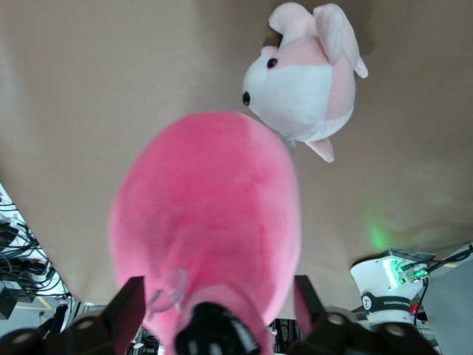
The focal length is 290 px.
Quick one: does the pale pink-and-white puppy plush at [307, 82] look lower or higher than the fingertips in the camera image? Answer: higher
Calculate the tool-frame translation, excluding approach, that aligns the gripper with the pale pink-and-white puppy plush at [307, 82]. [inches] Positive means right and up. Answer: (+2.8, +5.2)
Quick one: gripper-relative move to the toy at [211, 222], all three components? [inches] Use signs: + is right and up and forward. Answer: (-0.2, +1.2, +0.7)
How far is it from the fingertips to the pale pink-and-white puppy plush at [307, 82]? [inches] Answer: 7.0
